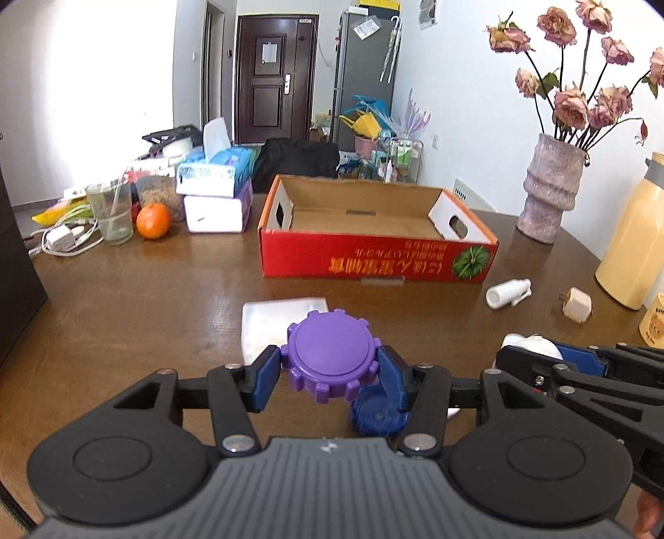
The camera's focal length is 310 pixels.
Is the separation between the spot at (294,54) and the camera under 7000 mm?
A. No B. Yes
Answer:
B.
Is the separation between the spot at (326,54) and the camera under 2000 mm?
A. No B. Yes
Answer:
A.
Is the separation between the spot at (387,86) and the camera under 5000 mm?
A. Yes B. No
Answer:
A.
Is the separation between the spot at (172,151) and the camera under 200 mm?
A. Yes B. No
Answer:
B.
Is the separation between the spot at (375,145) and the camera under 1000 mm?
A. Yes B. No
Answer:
B.
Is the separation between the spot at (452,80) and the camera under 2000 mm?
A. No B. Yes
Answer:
B.
